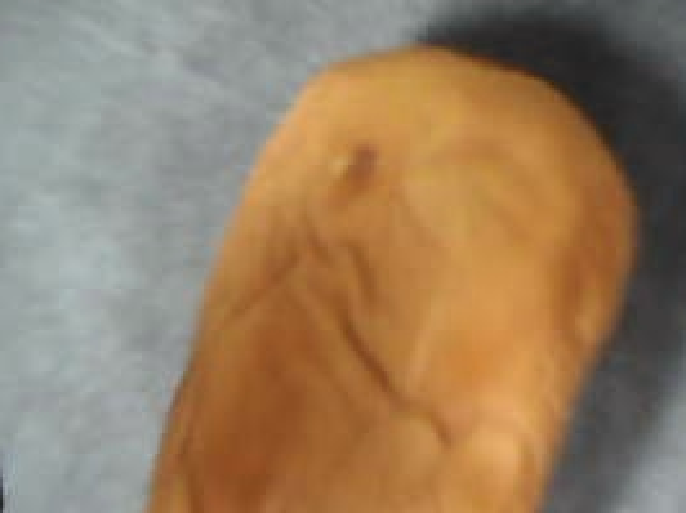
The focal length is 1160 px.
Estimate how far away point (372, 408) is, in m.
0.119
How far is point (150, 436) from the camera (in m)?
0.174
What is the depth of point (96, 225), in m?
0.174
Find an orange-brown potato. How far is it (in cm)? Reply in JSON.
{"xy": [413, 297], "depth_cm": 11.9}
